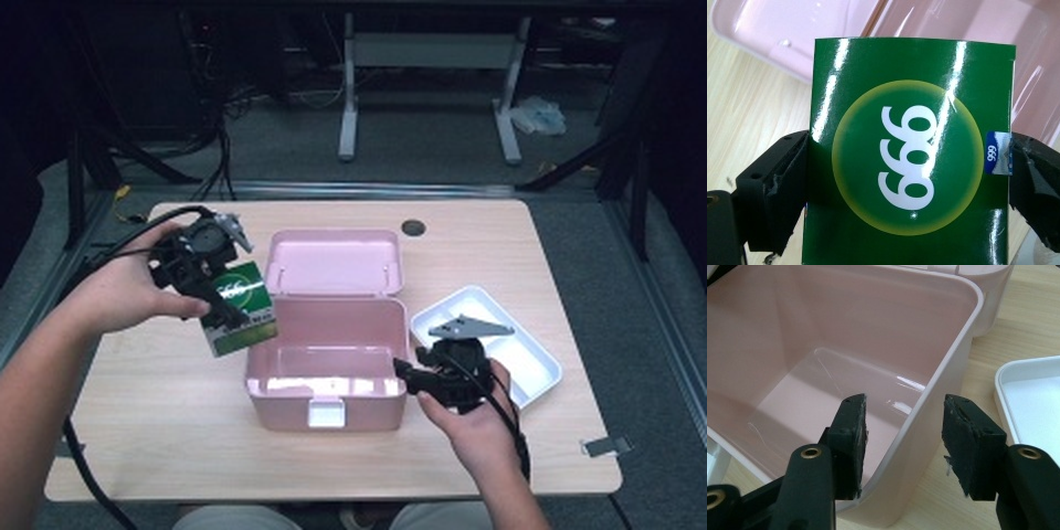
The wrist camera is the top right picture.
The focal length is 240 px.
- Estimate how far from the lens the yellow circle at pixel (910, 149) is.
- 7.7 centimetres.
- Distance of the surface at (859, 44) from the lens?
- Close to 7.7 centimetres.
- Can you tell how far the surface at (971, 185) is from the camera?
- 7.7 centimetres or so.
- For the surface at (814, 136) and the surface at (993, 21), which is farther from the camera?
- It's the surface at (993, 21).
